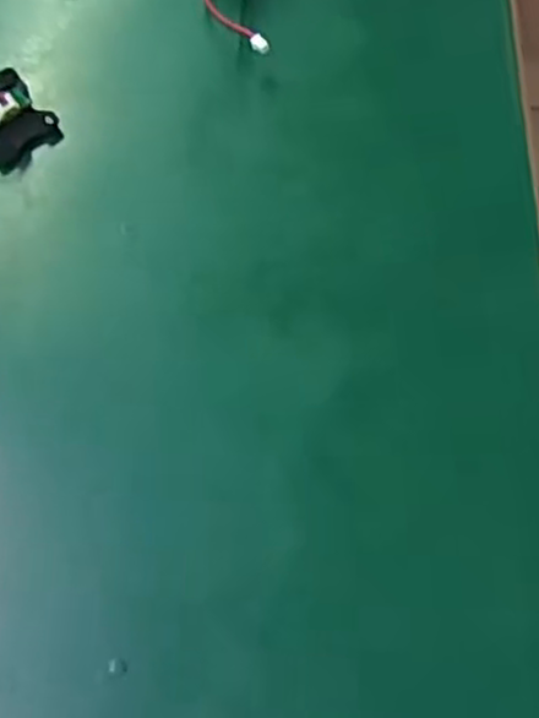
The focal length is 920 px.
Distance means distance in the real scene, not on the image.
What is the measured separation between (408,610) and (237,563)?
0.038 meters

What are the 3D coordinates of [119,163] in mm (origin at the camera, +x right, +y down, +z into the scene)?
(-43, -56, 259)

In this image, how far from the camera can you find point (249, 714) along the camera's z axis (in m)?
0.195

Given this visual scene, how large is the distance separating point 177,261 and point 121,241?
0.016 meters

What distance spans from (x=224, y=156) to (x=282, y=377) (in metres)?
0.071

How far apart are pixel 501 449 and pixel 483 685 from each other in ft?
0.169

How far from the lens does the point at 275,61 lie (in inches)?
10.71

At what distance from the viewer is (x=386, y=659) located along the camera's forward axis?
0.199 metres

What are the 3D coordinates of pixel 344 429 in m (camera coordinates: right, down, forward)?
(0.018, 0.017, 0.223)

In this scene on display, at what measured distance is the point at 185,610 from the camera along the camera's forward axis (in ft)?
0.670

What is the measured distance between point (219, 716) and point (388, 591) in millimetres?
44

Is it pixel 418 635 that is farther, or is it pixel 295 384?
pixel 295 384

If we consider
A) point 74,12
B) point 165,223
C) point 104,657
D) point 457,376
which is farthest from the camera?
point 74,12

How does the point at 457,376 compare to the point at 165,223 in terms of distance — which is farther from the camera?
the point at 165,223

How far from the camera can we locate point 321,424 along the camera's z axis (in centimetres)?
22.4

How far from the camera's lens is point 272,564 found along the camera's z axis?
0.687ft

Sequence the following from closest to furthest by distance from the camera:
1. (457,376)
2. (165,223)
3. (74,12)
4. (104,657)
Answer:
1. (104,657)
2. (457,376)
3. (165,223)
4. (74,12)

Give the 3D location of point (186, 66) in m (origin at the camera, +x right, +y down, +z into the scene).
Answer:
(-0.025, -0.088, 0.272)

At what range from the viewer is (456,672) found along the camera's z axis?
0.198 meters

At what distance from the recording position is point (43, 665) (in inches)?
7.79

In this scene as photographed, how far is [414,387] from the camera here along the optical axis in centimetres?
22.6

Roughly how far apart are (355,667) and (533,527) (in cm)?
4.9

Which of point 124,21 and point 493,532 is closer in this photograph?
point 493,532
